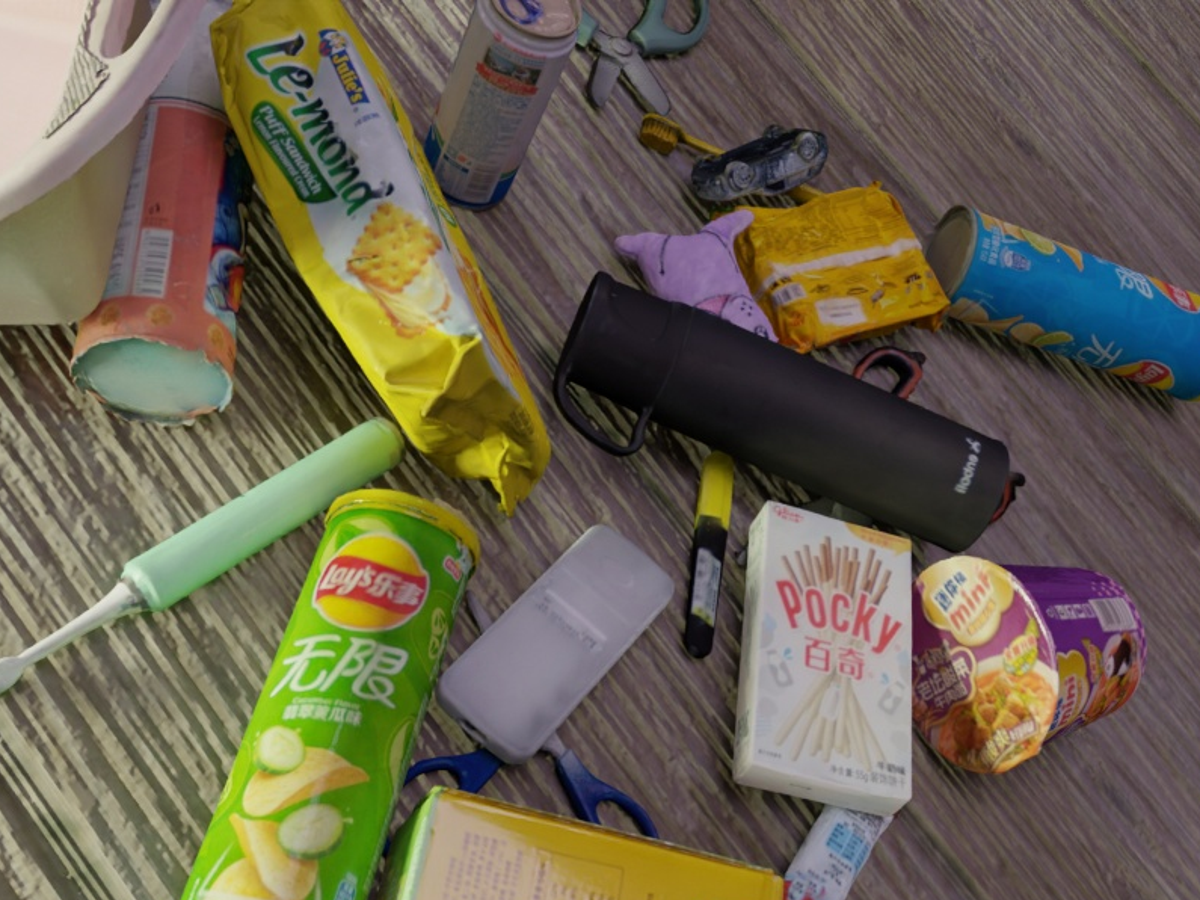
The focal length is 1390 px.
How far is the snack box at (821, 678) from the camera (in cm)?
70.3
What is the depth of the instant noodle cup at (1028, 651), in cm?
73.7
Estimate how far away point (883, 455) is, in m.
0.797
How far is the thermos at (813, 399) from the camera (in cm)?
74.4
